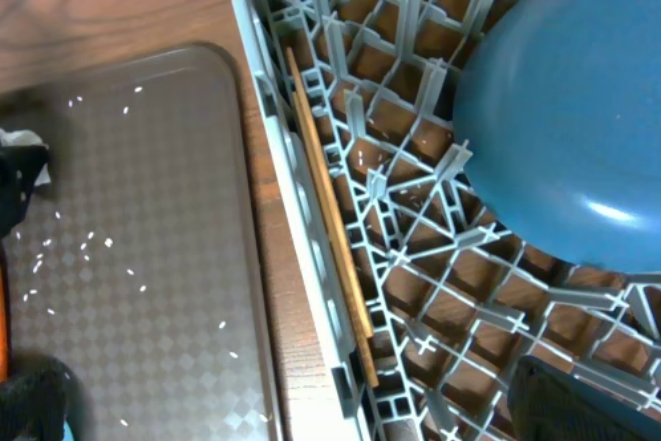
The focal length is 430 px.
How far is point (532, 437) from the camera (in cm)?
8.8
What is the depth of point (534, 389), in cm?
8.1
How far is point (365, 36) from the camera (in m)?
0.350
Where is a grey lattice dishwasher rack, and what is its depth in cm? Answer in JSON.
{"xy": [425, 234], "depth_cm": 33.4}
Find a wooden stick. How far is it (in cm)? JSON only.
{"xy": [361, 320], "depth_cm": 32.1}
